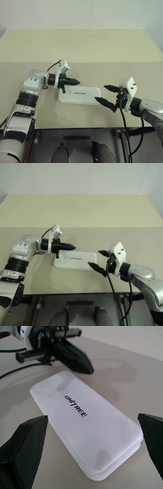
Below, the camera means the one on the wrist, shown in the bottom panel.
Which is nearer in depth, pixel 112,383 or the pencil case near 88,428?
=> Closer: the pencil case near 88,428
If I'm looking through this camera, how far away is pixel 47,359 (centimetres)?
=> Approximately 21.8 cm.
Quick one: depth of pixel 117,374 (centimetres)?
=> The camera is 28.4 cm from pixel 117,374.
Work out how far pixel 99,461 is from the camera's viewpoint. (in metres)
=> Close to 0.153 m.
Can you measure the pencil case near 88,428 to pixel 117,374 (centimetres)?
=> Best guess: 15.6 cm.
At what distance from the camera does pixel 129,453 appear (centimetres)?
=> The camera is 16.3 cm from pixel 129,453.
